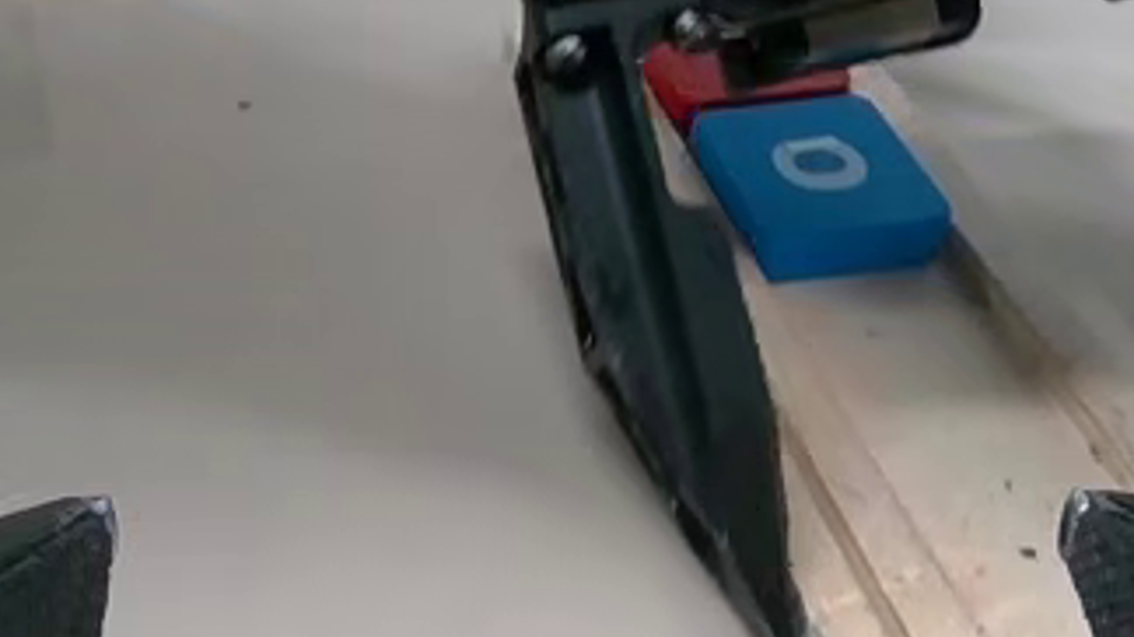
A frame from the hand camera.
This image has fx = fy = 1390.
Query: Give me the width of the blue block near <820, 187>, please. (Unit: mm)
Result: 31 mm
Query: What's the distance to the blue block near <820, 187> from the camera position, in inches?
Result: 7.9 in
